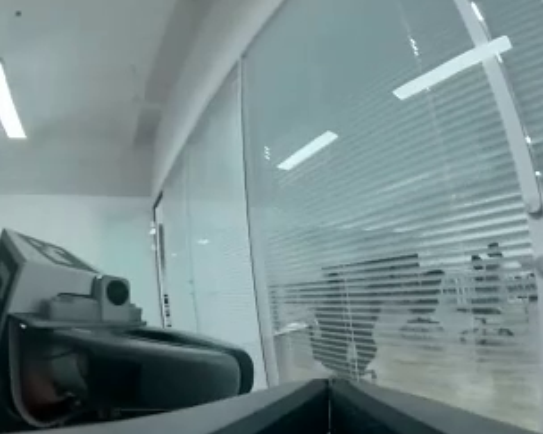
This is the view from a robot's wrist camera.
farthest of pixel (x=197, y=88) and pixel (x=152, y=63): pixel (x=152, y=63)
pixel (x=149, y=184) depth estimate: 3.7 metres
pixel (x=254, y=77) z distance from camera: 1.2 metres
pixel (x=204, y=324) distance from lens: 1.7 metres
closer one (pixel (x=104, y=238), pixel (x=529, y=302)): pixel (x=529, y=302)
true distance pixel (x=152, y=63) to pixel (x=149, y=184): 1.7 metres
